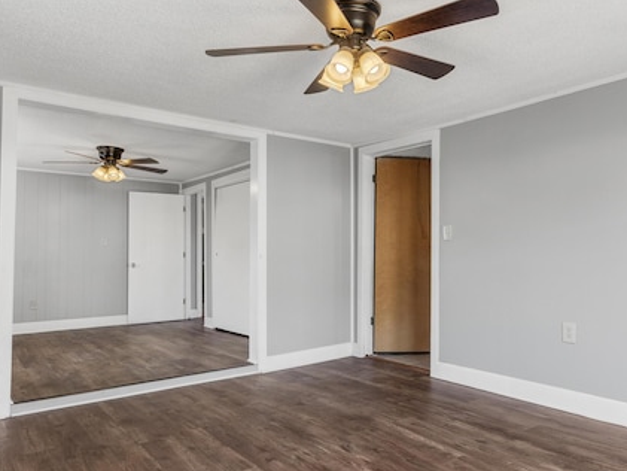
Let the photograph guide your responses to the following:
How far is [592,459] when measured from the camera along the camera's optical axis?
2.23 metres

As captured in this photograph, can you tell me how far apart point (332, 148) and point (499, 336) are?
8.33 feet

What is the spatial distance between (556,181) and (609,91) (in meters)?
0.65

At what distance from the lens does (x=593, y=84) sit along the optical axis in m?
2.95

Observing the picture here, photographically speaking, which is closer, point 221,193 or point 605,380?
point 605,380

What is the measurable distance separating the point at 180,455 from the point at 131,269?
17.0ft

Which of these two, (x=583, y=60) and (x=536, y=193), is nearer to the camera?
(x=583, y=60)

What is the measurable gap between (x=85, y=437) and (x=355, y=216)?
315 cm

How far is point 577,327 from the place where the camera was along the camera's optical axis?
296 cm

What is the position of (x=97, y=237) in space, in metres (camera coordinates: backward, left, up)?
(-7.06, 3.21, -0.05)

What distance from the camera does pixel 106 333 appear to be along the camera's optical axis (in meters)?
6.36

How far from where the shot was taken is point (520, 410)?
301 centimetres

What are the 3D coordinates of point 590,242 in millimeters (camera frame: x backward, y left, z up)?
(-2928, -1885, -46)

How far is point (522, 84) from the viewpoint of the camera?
3027mm

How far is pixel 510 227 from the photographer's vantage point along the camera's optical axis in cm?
343

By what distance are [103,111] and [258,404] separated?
2.48 meters

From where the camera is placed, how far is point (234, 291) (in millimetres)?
6274

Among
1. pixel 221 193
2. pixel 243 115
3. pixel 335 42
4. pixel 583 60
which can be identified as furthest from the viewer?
pixel 221 193

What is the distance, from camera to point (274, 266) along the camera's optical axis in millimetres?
4385

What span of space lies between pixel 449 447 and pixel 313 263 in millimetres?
2498

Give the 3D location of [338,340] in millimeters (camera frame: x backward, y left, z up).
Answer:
(-4745, -281, -1120)

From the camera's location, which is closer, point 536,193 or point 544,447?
point 544,447

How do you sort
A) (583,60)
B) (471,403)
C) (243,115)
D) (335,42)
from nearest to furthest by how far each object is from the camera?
(335,42)
(583,60)
(471,403)
(243,115)
